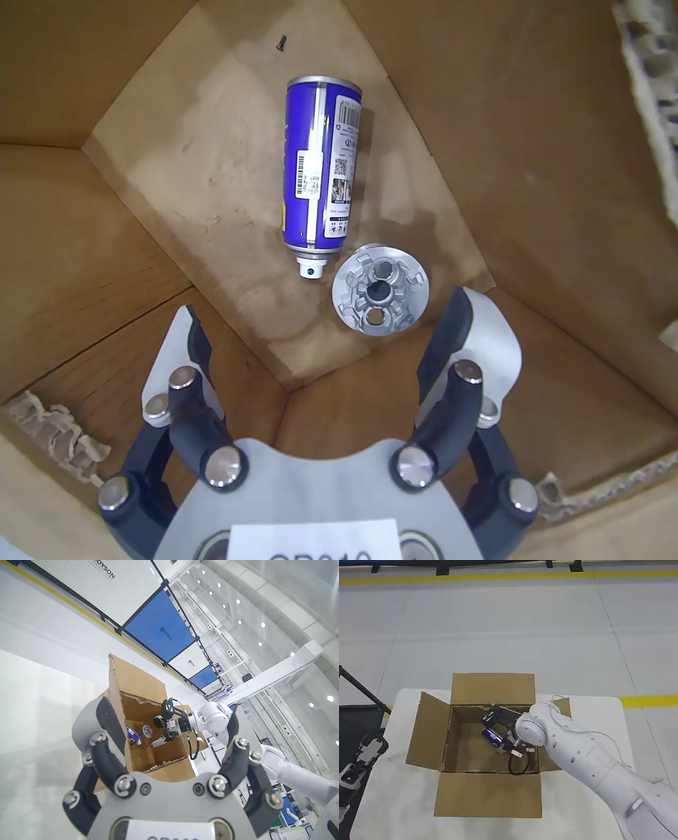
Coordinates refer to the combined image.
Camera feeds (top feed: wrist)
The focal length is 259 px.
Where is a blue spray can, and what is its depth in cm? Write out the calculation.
Position in the image: (320, 176)
Opposite edges: (317, 278), (324, 76)
Apparent size = √((324 - 317)² + (278 - 76)²) = 202 px
Physical size ≈ 12.1 cm
Distance from the camera = focal length × physical size / apparent size = 259 × 12.1 / 202 = 15.5 cm
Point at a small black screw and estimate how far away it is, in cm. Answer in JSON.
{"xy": [281, 41], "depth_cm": 16.1}
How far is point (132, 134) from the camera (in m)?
0.19
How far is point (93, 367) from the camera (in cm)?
13.9
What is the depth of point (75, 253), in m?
0.16
